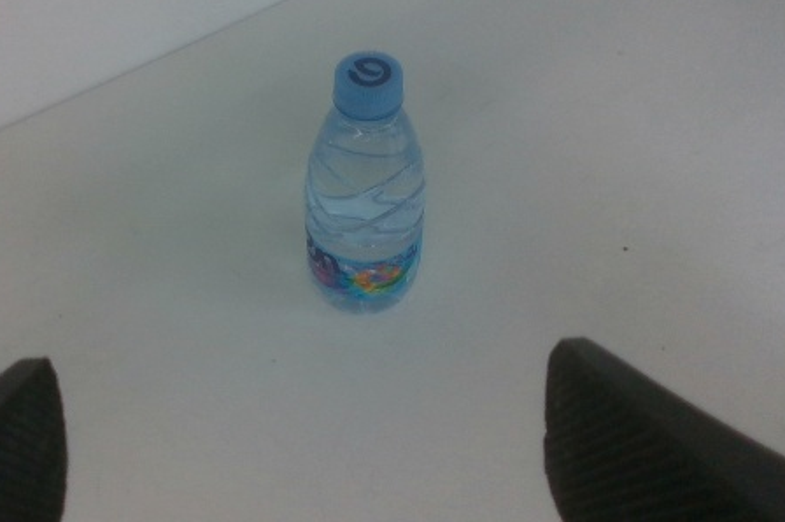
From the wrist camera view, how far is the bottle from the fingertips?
26.5 cm

